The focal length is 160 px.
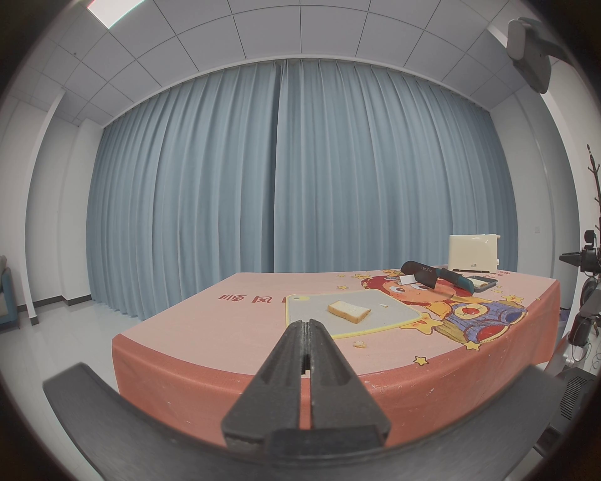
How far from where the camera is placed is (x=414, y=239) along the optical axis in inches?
46.84

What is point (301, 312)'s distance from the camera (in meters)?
0.313

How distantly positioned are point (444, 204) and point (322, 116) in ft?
4.398

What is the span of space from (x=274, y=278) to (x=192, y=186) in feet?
3.960

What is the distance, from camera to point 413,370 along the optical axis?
0.432 feet

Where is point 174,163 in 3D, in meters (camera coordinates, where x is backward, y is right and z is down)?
(-1.234, -1.206, -0.744)

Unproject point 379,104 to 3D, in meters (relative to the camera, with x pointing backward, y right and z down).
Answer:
(-1.179, 0.758, -1.305)

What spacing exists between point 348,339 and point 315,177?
1.187 metres

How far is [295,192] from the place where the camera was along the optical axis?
1.214 metres

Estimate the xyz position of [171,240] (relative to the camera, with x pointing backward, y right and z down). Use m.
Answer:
(-1.233, -1.153, 0.000)

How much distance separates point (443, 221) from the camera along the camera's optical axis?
3.823ft

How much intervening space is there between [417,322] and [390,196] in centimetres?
118.9

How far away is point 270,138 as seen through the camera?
1.189m

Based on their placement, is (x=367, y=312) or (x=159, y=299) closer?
(x=367, y=312)

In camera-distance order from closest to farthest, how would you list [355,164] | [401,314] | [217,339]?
[217,339] < [401,314] < [355,164]

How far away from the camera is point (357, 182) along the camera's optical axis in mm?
1179

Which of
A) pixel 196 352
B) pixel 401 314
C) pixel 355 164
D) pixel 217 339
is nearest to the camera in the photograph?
pixel 196 352

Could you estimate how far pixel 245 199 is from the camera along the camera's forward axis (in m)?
1.200

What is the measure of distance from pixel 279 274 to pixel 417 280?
1.707 ft

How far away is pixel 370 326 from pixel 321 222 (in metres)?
1.010

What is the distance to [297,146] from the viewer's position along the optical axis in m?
1.202

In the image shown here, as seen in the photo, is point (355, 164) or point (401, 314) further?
point (355, 164)
